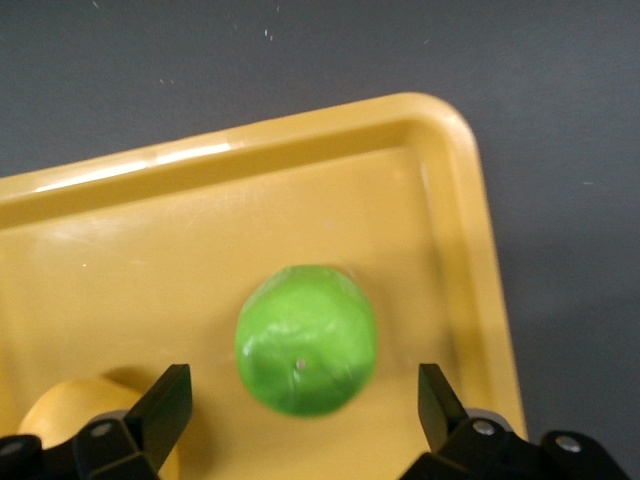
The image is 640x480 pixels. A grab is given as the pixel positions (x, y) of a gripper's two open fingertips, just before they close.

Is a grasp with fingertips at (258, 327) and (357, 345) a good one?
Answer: No

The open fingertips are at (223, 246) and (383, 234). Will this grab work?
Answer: No

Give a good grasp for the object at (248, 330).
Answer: [[224, 323], [391, 348]]

